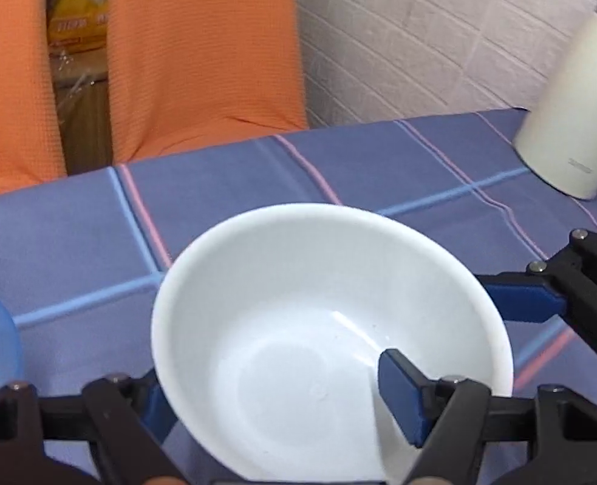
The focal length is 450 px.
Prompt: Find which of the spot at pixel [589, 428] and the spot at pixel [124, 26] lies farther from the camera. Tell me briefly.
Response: The spot at pixel [124, 26], it's more distant.

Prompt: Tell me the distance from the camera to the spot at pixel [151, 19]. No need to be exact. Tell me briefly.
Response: It's 65 cm away.

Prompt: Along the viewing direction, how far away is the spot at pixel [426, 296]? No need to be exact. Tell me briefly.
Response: 16 cm or so.

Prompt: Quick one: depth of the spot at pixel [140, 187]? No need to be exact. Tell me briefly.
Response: I'd estimate 32 cm.

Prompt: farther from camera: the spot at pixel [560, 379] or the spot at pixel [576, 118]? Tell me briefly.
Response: The spot at pixel [576, 118] is further.

